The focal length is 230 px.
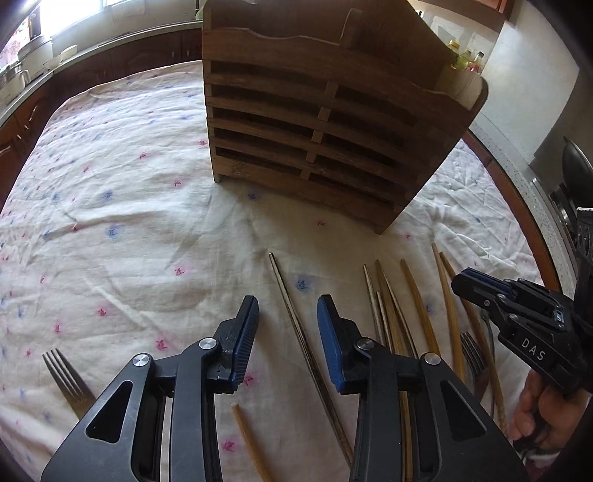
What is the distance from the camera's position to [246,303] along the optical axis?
4.38 inches

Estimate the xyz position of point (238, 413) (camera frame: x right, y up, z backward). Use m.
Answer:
(-0.024, -0.089, -0.094)

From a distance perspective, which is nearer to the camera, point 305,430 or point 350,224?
point 305,430

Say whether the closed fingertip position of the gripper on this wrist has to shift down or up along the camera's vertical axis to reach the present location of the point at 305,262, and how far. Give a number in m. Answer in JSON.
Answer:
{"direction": "up", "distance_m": 0.022}

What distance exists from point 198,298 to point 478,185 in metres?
0.394

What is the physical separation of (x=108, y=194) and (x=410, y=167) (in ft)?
0.733

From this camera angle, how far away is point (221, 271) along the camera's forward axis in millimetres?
133

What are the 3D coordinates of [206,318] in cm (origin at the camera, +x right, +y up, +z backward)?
(-4.4, -4.2, -11.8)

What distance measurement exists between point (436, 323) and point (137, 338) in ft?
0.660

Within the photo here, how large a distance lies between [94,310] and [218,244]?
0.317ft

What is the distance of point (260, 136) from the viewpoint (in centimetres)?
12.7

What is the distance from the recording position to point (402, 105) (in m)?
0.086

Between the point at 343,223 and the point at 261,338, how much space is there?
101mm

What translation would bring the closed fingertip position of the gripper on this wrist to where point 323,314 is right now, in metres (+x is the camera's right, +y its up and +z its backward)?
(0.019, 0.001, 0.025)

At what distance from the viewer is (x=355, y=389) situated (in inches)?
2.59

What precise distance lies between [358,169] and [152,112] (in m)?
0.250

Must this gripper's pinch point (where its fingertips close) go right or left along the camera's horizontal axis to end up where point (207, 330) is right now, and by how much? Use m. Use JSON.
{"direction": "left", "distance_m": 0.043}

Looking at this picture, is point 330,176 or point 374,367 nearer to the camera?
point 374,367

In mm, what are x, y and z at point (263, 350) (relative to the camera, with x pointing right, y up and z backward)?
(-12, -58, -115)

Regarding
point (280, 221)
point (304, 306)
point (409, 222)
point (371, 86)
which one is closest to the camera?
point (371, 86)

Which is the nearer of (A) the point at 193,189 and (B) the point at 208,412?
(B) the point at 208,412

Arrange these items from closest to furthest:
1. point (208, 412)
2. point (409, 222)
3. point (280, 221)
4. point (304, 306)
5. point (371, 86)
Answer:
point (208, 412)
point (371, 86)
point (304, 306)
point (280, 221)
point (409, 222)

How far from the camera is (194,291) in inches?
4.89

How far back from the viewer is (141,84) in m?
0.245

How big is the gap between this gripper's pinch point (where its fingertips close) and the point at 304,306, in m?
0.012

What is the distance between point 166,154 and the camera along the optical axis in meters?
0.177

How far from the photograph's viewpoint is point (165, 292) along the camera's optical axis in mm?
120
